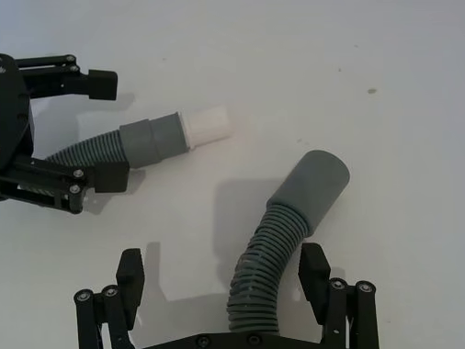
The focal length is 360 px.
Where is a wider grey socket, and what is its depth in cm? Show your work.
Location: (313, 184)
Opposite edges: (290, 172), (332, 204)
Apparent span = √((332 − 290)² + (204 − 172)²) = 53 px
Physical span ≈ 2.5 cm
Depth = focal length × physical span ÷ apparent span = 360 × 2.5 ÷ 53 = 17.0 cm
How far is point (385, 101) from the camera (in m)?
0.206
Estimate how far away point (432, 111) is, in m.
0.198
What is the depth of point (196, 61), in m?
0.250
